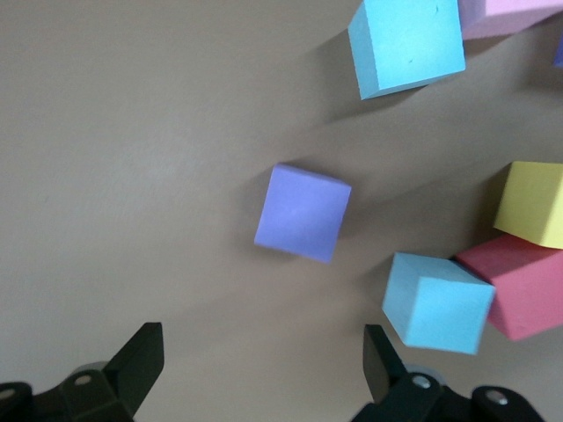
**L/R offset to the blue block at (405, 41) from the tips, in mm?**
93 to the right

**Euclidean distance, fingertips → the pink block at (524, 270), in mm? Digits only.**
221

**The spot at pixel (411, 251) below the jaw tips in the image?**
no

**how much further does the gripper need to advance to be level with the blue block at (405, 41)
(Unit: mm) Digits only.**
81

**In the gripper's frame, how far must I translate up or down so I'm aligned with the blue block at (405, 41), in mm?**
173 up

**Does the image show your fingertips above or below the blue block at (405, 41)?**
below

